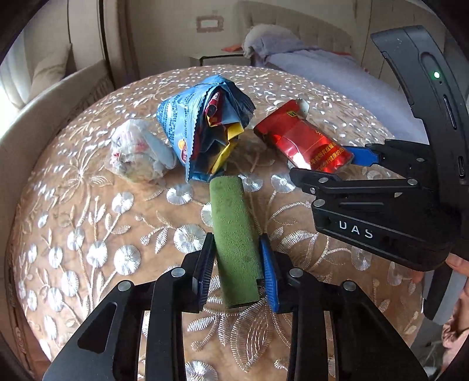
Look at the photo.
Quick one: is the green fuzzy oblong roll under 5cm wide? yes
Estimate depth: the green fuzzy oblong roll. 10.4cm
